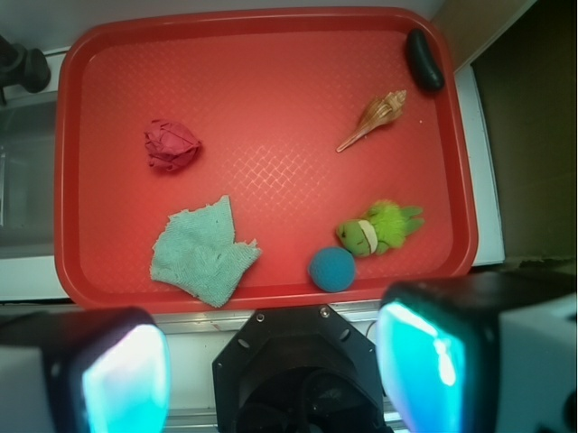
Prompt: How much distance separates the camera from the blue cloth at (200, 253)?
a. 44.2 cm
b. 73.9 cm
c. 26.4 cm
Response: c

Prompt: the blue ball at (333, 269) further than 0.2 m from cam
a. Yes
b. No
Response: a

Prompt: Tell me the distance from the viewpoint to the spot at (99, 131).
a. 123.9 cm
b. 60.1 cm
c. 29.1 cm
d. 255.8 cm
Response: c

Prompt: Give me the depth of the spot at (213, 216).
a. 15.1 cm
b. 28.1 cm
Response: b

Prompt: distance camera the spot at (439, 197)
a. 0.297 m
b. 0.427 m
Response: a

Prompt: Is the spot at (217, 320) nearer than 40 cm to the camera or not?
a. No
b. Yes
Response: b

